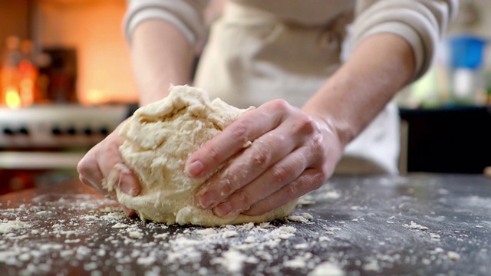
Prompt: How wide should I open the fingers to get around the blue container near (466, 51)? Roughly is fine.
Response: 13 centimeters.

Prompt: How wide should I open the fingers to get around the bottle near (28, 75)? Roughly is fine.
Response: 7 centimeters.

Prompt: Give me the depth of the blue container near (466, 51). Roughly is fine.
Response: 282 centimeters.

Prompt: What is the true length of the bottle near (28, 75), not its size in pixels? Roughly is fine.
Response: 26 centimeters.

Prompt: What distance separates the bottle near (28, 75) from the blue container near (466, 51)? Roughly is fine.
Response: 170 centimeters.

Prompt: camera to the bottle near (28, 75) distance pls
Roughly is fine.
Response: 287 centimeters.

